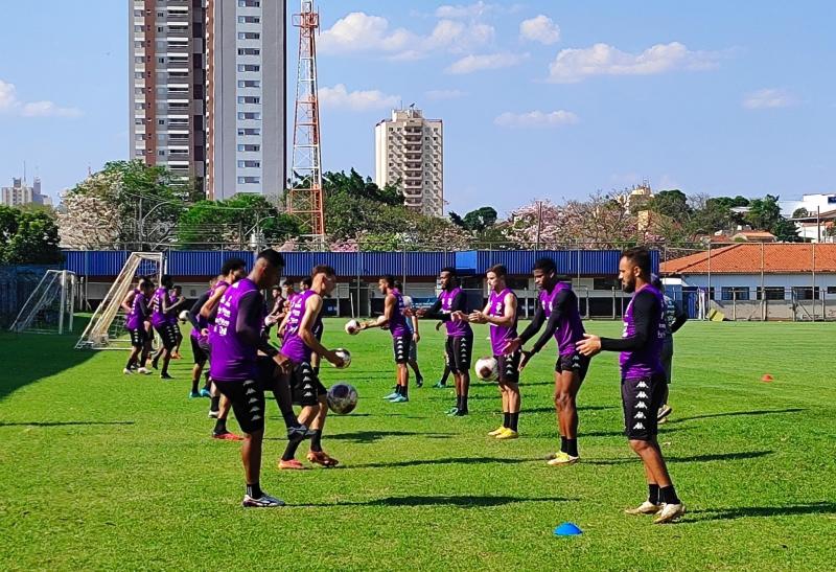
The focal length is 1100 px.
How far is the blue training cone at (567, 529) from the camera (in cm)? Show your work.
Edge pixels: (553, 530), (582, 530)
True span ≈ 21.8 cm
Apparent span = 582 - 553 = 29 px
Depth = focal length · true span / apparent span = 1100 · 21.8 / 29 = 826.9 cm
